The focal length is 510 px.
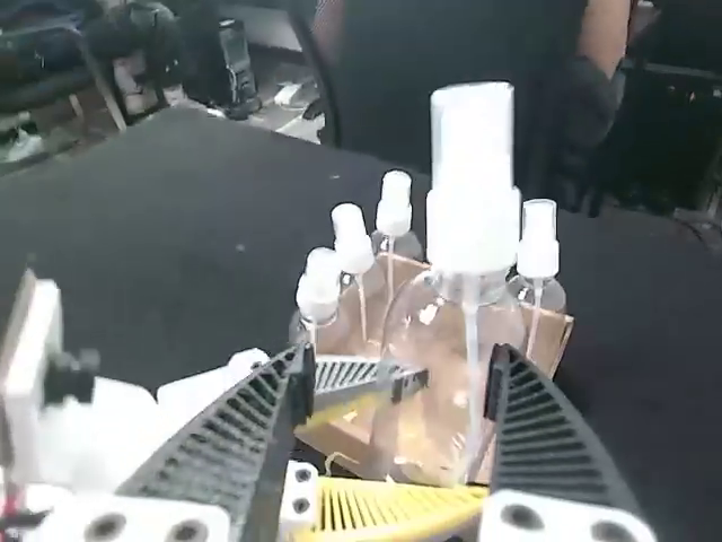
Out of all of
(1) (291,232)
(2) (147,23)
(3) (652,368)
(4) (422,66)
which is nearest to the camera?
(3) (652,368)

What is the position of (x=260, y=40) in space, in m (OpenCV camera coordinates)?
(-0.429, -1.032, 2.342)

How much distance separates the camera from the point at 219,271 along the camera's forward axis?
463 mm

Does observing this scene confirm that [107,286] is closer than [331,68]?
Yes

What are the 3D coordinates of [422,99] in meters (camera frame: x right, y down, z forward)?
(0.099, -0.240, 0.738)

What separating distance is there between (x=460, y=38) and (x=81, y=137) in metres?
1.772

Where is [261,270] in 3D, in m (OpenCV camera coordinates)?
(-0.084, 0.004, 0.459)

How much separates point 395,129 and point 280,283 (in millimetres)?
438

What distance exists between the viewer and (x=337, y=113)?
2.739ft

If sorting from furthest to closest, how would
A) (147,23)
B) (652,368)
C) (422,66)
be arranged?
1. (147,23)
2. (422,66)
3. (652,368)

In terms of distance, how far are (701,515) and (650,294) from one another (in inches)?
6.69

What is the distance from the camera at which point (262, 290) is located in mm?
442

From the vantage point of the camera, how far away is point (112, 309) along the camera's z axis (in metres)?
0.441

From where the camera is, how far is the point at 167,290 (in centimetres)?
45.3

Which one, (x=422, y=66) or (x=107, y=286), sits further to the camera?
(x=422, y=66)

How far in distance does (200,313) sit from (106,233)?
0.546ft

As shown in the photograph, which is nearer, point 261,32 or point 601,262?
point 601,262

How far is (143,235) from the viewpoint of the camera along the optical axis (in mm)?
510

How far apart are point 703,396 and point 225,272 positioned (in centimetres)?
37.7

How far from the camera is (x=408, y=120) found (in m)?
0.772

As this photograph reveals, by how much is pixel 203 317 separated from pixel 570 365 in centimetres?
28.7

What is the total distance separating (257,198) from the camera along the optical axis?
0.537 meters

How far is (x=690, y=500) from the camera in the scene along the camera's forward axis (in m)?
0.293
